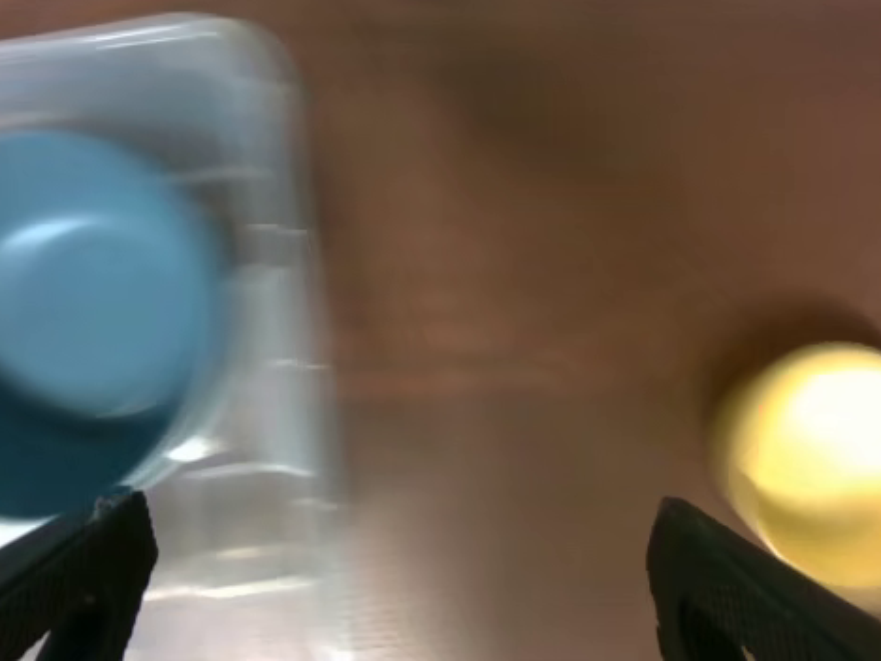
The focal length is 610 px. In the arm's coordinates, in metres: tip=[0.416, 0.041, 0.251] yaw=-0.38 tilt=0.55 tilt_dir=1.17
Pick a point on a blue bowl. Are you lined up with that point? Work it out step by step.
Blue bowl: pixel (40, 304)
Spot straight below the gripper: (388, 432)
Offset right in the picture ≈ -0.185 m
Offset up in the picture ≈ 0.068 m
Picture right, in the arm's axes = (cos(yaw), sin(yaw)) = (cos(-0.38), sin(-0.38)) = (0.929, -0.371)
Picture up, in the arm's axes = (-sin(yaw), cos(yaw)) = (0.371, 0.929)
Move = offset right * picture right + offset up * picture up = -0.185 * (0.929, -0.371) + 0.068 * (0.371, 0.929) = (-0.147, 0.132) m
New position = tip + move = (0.416, 0.041) + (-0.147, 0.132) = (0.269, 0.173) m
Length of the move = sqrt((-0.147)^2 + 0.132^2) = 0.198 m
Lined up (within 0.02 m)? 0.198 >= 0.02, so no
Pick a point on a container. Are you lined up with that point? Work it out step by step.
Container: pixel (164, 83)
Spot straight below the gripper: (388, 432)
Offset right in the picture ≈ -0.138 m
Offset up in the picture ≈ 0.208 m
Picture right, in the arm's axes = (cos(yaw), sin(yaw)) = (cos(-0.38), sin(-0.38)) = (0.929, -0.371)
Picture up, in the arm's axes = (-sin(yaw), cos(yaw)) = (0.371, 0.929)
Move = offset right * picture right + offset up * picture up = -0.138 * (0.929, -0.371) + 0.208 * (0.371, 0.929) = (-0.051, 0.244) m
New position = tip + move = (0.416, 0.041) + (-0.051, 0.244) = (0.365, 0.285) m
Length of the move = sqrt((-0.051)^2 + 0.244^2) = 0.249 m
Lined up (within 0.02 m)? 0.249 >= 0.02, so no
